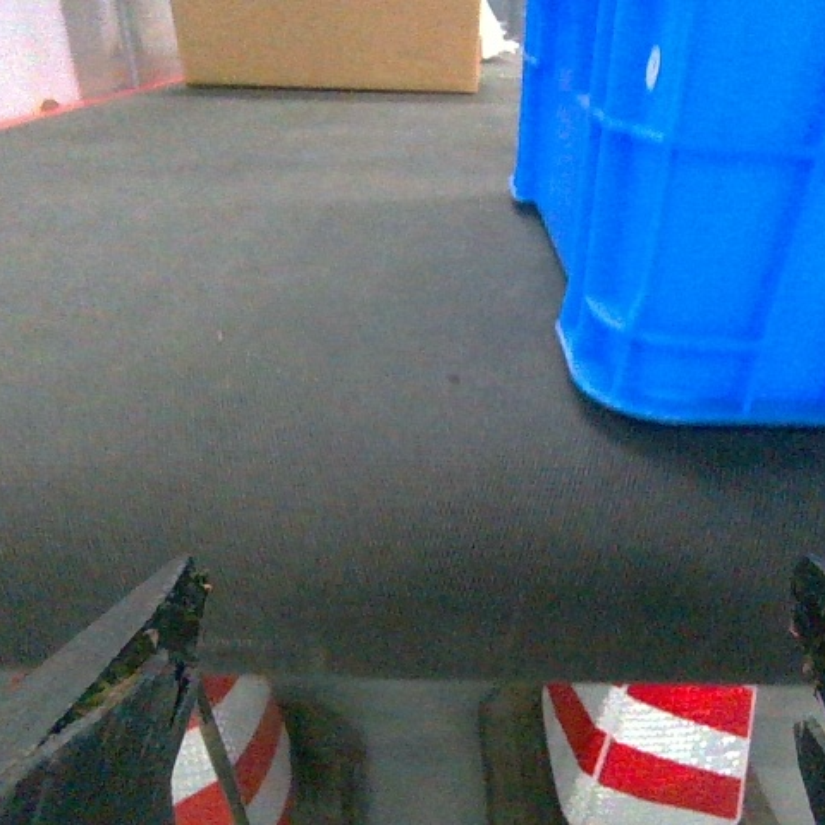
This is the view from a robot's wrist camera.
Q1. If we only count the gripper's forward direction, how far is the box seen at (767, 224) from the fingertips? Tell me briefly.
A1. That'd be 4.7 inches.

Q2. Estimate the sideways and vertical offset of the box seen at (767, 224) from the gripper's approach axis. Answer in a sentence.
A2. The gripper should go 3.3 inches to the right and 0.8 inches up.

